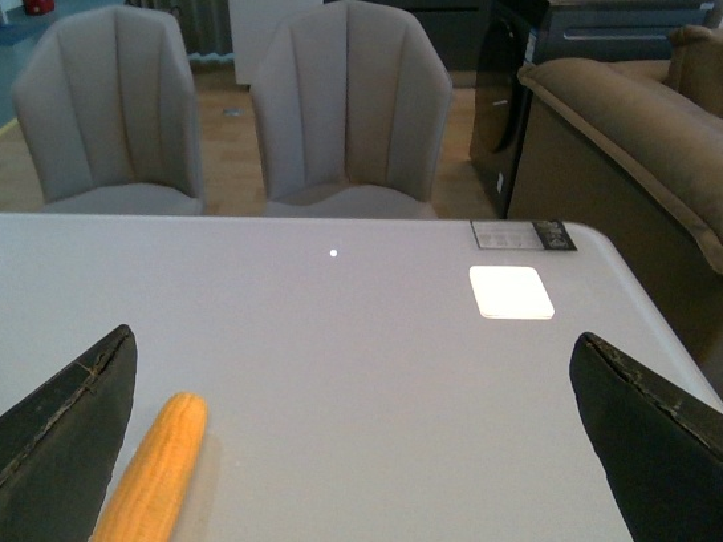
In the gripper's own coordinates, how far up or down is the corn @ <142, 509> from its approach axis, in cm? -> down 28.2
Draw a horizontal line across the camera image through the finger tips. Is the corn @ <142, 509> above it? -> no
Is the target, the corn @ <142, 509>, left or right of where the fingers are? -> left
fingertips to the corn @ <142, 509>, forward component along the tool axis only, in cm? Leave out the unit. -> 14.2
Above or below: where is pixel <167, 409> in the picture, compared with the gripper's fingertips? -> below
